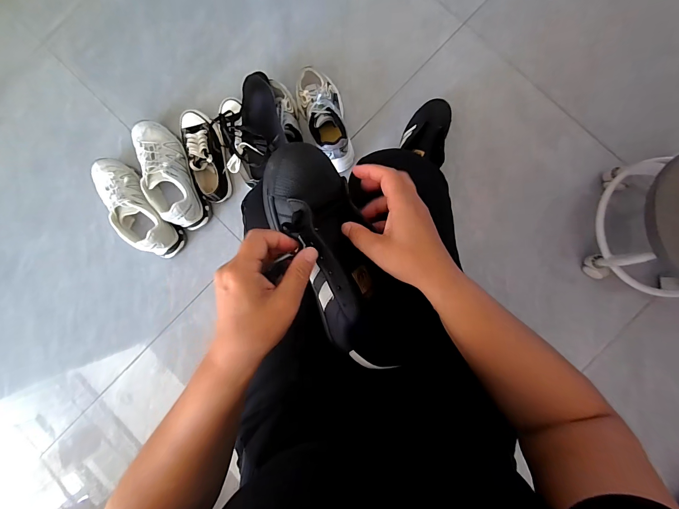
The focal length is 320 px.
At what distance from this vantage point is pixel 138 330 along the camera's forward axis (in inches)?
33.83

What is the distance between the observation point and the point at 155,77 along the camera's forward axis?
91.4cm

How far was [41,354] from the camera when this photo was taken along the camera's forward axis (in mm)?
945

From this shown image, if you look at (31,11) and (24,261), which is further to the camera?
(31,11)

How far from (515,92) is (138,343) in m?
1.21

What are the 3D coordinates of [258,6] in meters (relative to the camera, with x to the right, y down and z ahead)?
(-0.228, -0.705, 0.915)

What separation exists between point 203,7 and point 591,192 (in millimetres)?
1175

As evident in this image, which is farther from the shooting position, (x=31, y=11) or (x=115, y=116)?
(x=31, y=11)

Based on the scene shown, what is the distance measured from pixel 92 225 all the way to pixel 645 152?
1.70 m

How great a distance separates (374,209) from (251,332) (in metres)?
0.20

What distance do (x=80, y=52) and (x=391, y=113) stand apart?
0.91 metres

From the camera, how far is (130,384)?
0.86 metres

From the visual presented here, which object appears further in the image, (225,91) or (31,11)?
(31,11)

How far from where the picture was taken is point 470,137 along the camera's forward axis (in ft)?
2.83

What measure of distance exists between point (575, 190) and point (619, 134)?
0.580 feet

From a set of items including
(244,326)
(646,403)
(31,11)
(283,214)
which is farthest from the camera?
(31,11)

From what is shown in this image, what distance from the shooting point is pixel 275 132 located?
2.439ft

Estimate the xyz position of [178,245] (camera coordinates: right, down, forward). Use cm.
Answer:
(-42.4, -2.4, 85.0)

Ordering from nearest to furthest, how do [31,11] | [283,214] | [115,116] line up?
[283,214]
[115,116]
[31,11]

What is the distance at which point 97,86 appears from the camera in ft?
3.03

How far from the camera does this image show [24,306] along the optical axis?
968 mm

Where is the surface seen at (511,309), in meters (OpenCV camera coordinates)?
(0.456, 0.146, 0.852)

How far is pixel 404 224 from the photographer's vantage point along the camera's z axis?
0.29 metres
